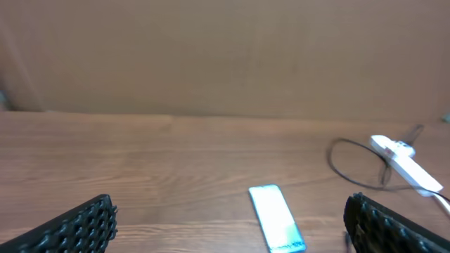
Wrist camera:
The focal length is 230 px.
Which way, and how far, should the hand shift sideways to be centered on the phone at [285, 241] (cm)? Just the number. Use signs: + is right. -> 11.9
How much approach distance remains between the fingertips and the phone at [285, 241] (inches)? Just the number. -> 9.3
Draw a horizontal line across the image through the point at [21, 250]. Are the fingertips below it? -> no
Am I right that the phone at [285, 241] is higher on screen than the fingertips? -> no
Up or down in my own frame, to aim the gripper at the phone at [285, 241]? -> down
